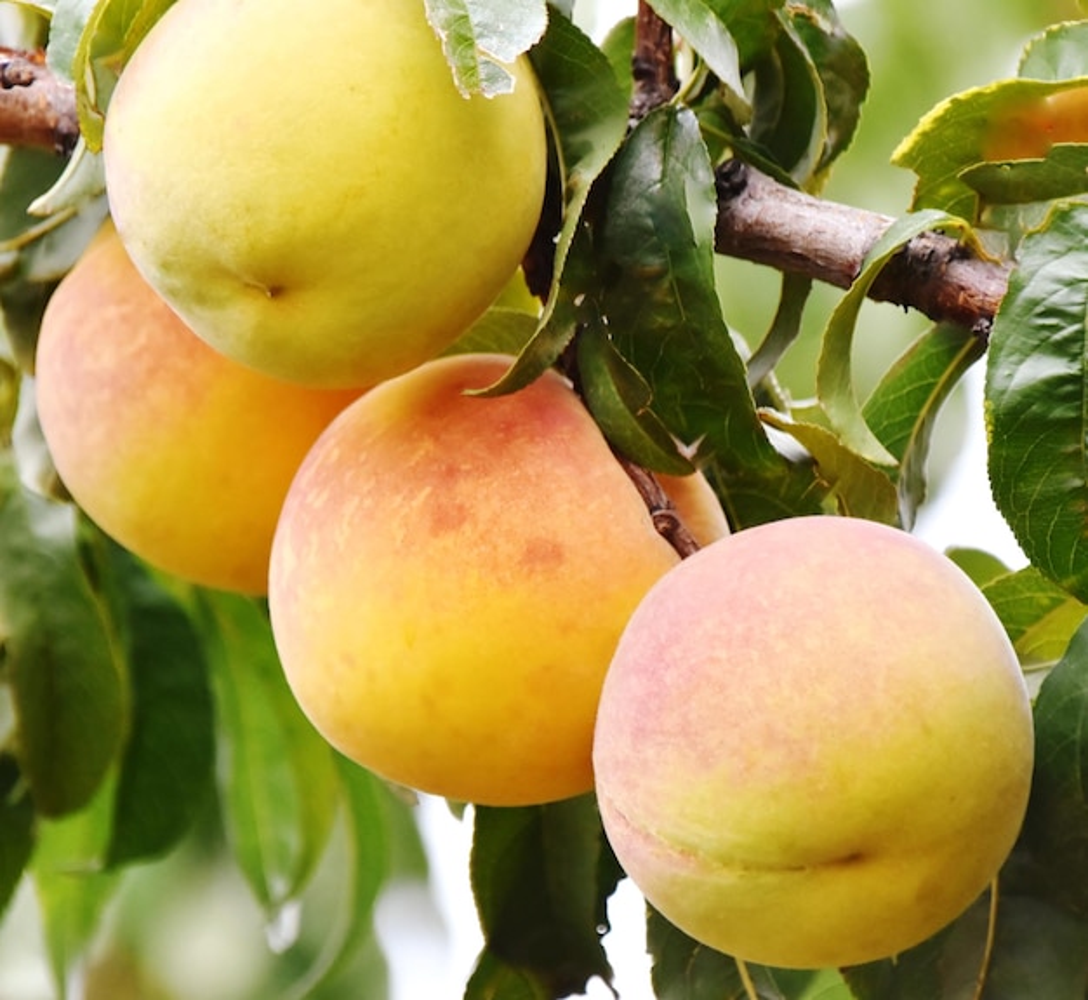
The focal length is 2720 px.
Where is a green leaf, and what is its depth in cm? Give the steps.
Pixel: (579, 167)
Edge pixels: (537, 376), (586, 39)
Span in the image = √((586 − 537)² + (376 − 39)²) = 341 px
True span ≈ 5.5 cm
Depth = focal length × true span ÷ span in the image = 2720 × 5.5 ÷ 341 = 43.9 cm
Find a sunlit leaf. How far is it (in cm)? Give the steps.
Pixel: (265, 757)
Edge pixels: (233, 597), (296, 896)
Span in the image = √((296 − 233)² + (896 − 597)²) = 306 px
True span ≈ 6.9 cm
Depth = focal length × true span ÷ span in the image = 2720 × 6.9 ÷ 306 = 61.3 cm
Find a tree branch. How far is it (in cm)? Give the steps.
Pixel: (847, 244)
Edge pixels: (718, 202), (1000, 303)
Span in the image = √((1000 − 718)² + (303 − 202)²) = 300 px
True span ≈ 4.9 cm
Depth = focal length × true span ÷ span in the image = 2720 × 4.9 ÷ 300 = 44.4 cm
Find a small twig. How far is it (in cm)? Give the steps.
Pixel: (661, 508)
Edge pixels: (619, 454), (690, 553)
Span in the image = √((690 − 619)² + (553 − 454)²) = 122 px
True span ≈ 2.0 cm
Depth = focal length × true span ÷ span in the image = 2720 × 2.0 ÷ 122 = 44.6 cm
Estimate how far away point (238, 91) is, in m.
0.40
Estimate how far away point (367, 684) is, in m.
0.43
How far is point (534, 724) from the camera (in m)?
0.42
